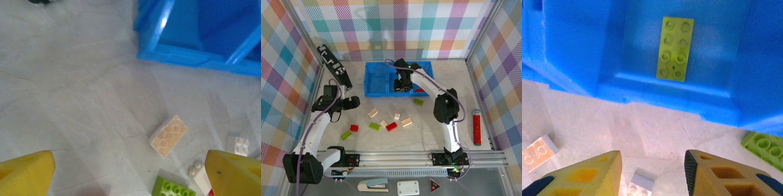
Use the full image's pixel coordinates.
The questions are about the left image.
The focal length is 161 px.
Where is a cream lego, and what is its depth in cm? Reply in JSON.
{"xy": [168, 135], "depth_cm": 24.8}
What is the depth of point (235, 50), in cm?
24.0
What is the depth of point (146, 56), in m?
0.234
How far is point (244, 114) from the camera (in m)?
0.333
